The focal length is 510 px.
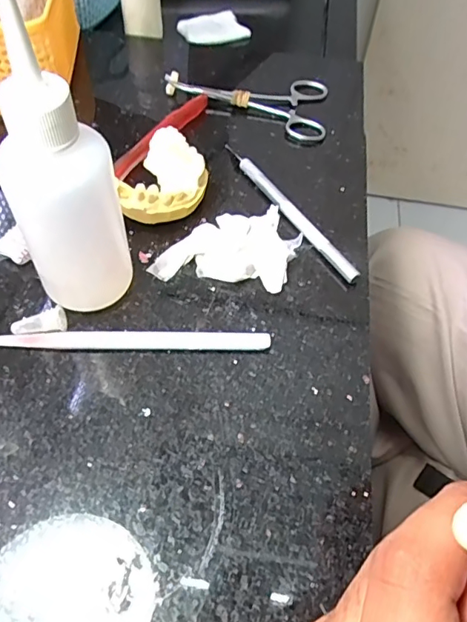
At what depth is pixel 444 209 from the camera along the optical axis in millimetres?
1467

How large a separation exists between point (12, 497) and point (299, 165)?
0.258 meters

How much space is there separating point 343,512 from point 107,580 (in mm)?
97

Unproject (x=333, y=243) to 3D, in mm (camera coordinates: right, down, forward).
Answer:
(58, -39, 294)

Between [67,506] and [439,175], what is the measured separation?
4.614 feet

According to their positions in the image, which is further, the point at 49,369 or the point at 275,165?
the point at 275,165

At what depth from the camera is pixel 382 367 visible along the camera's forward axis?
421 mm

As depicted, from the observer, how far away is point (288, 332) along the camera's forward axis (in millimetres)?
265

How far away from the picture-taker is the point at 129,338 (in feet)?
0.837

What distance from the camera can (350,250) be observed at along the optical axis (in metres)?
0.297

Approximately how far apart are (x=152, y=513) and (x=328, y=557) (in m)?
0.072

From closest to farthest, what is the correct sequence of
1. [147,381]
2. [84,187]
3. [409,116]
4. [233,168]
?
1. [84,187]
2. [147,381]
3. [233,168]
4. [409,116]

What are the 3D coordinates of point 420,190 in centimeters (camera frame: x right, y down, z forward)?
(52.6, -33.9, 142.4)

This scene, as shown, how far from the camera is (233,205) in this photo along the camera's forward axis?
31.6 centimetres

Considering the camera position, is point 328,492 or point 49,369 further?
point 49,369

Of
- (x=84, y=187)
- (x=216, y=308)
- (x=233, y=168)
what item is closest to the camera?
(x=84, y=187)

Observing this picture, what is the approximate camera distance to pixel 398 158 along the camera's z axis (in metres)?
1.363

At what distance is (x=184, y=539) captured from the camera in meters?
0.205

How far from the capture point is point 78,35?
40.9 centimetres

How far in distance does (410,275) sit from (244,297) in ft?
0.621

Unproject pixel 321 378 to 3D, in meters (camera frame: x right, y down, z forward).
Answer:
(0.043, 0.033, 0.250)

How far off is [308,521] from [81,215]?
16.1 centimetres

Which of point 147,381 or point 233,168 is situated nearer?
point 147,381
